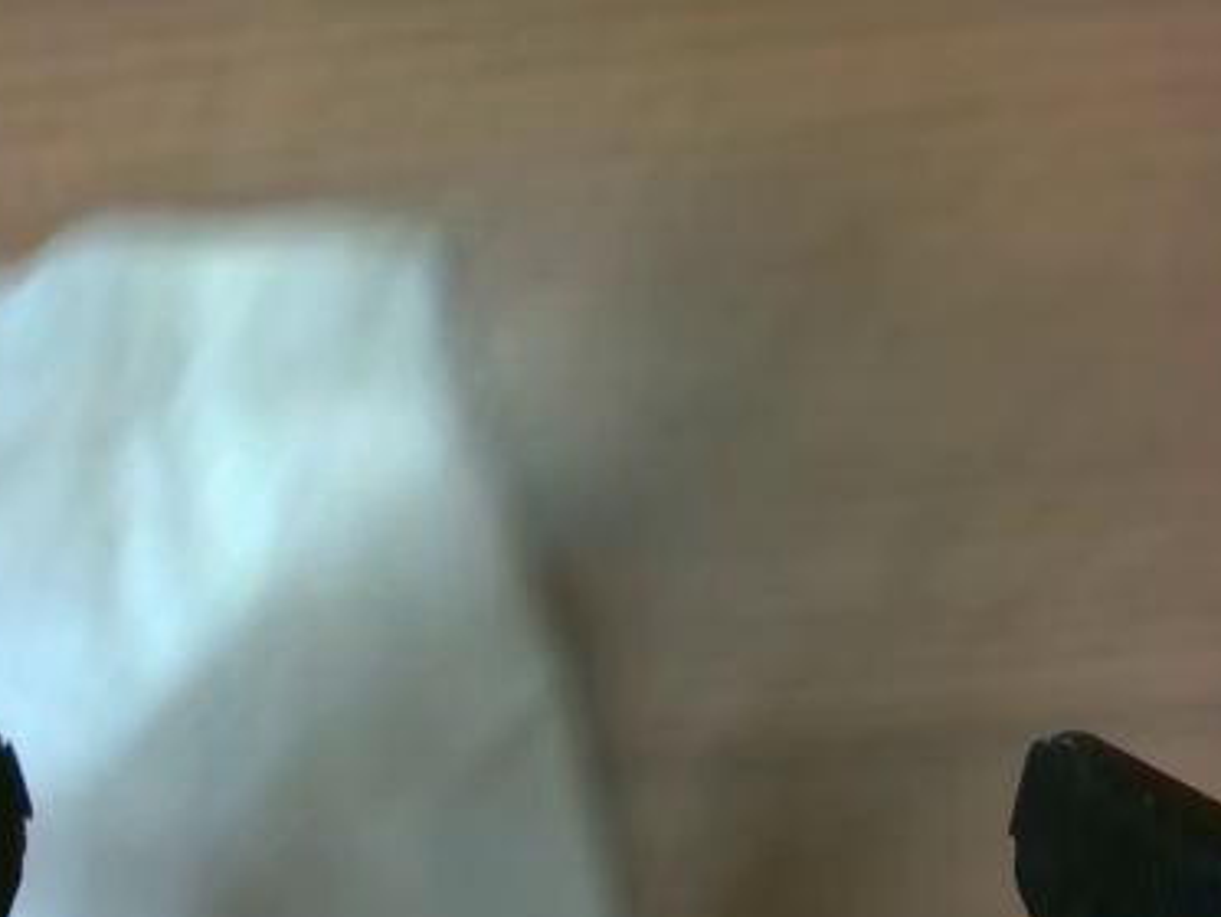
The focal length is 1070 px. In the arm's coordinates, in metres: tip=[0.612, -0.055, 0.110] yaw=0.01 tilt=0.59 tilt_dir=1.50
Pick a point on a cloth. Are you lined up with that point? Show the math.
Cloth: pixel (63, 499)
Spot straight below the gripper: (488, 669)
Offset right in the image ≈ -0.083 m
Offset up in the image ≈ 0.031 m
Image right, in the arm's axes = (cos(yaw), sin(yaw)) = (cos(0.01), sin(0.01)) = (1.000, 0.010)
Image up, in the arm's axes = (-sin(yaw), cos(yaw)) = (-0.010, 1.000)
Move = offset right · image right + offset up · image up = -0.083 · (1.000, 0.010) + 0.031 · (-0.010, 1.000) = (-0.083, 0.030) m
New position = tip + move = (0.612, -0.055) + (-0.083, 0.030) = (0.529, -0.025) m
Length of the move = √((-0.083)² + 0.030²) = 0.088 m
Lined up (within 0.02 m)? 0.088 ≥ 0.02, so no
